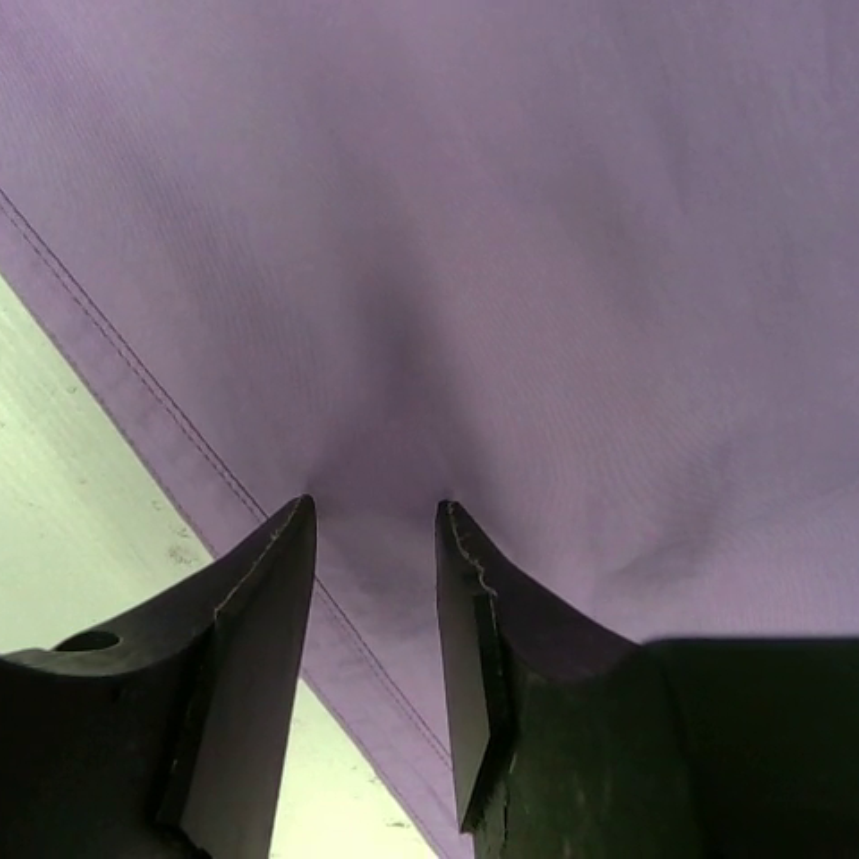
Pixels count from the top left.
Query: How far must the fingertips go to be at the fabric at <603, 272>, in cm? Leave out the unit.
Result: 6.8
